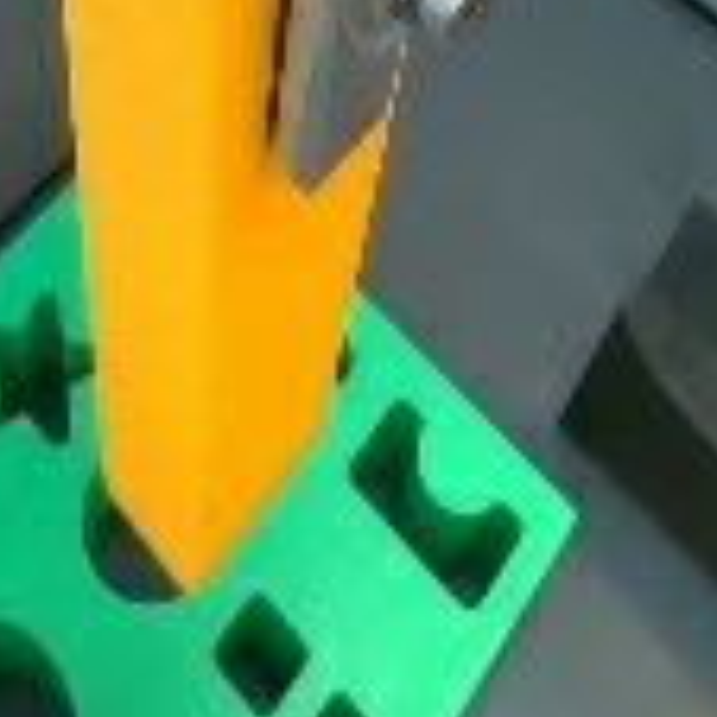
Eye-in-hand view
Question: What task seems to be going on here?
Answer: A gripper seems to be trying to fit a bar into a matching hole.

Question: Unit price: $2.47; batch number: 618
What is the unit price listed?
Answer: The unit price listed is $2.47.

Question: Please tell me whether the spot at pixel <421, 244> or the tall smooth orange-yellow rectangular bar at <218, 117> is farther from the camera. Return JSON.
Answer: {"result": "spot at pixel <421, 244>"}

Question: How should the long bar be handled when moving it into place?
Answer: Grip firmly, keep upright, lower slowly

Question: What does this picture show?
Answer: A metal gripper holds an orange-yellow bar over a green board with cut-outs of various shapes, on a grey surface with a dark object off to the right.

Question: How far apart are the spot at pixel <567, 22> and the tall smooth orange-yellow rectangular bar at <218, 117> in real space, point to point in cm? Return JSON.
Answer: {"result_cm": 50.5}

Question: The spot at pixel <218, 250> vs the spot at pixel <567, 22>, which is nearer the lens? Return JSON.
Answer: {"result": "spot at pixel <218, 250>"}

